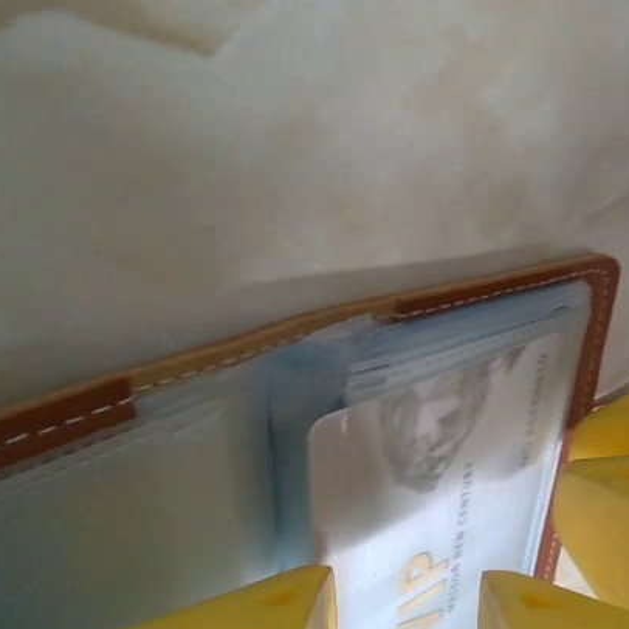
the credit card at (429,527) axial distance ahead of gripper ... 16mm.
